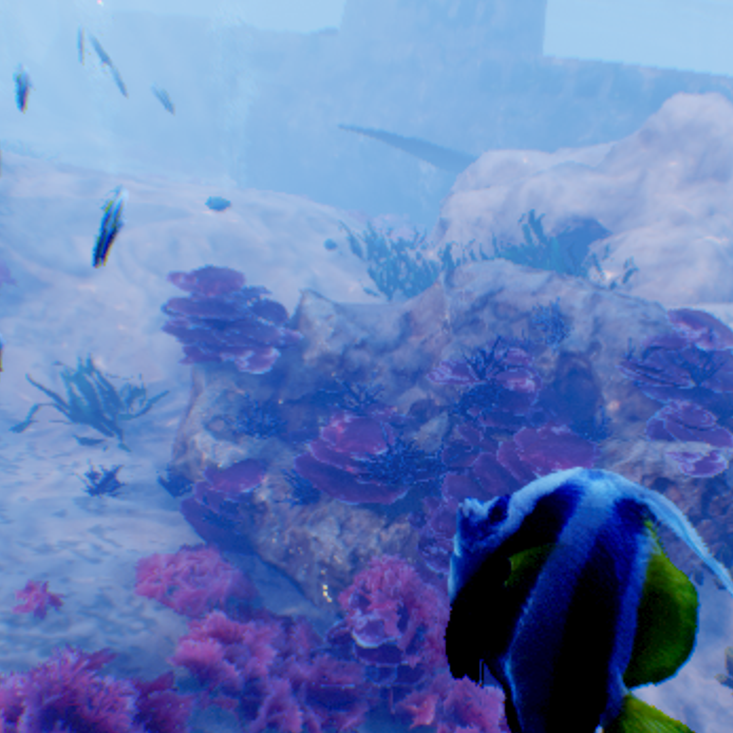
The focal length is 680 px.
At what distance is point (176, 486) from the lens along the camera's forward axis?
9.59 m

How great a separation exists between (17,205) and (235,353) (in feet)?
24.6

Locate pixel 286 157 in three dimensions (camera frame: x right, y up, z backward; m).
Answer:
(-2.84, 8.00, -28.98)

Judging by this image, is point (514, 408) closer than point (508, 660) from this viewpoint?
No

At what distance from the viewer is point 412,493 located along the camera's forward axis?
25.1ft

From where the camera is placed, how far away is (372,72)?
27.5 meters

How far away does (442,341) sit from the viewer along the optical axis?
9665 millimetres

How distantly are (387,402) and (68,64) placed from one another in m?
39.9

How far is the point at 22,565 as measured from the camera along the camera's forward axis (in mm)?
7523

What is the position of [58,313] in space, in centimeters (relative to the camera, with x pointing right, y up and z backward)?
(-515, 77, -1287)

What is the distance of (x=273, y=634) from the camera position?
21.5 feet

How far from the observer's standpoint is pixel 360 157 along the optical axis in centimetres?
2712

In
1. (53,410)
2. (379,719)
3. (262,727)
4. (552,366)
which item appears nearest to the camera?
(262,727)

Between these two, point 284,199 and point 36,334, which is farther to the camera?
point 284,199

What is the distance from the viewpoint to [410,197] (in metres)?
25.7

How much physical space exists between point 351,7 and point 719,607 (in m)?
29.9

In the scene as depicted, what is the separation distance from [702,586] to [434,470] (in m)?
3.67

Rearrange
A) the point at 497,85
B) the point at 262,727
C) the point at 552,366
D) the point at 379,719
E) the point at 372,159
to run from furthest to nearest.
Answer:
the point at 372,159
the point at 497,85
the point at 552,366
the point at 379,719
the point at 262,727

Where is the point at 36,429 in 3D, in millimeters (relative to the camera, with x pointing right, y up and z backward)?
(-4867, -1071, -11134)

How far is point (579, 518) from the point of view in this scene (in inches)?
46.5

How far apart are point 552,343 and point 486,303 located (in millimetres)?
1274

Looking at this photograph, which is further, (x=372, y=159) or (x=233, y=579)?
(x=372, y=159)

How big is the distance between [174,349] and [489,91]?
16.7 m
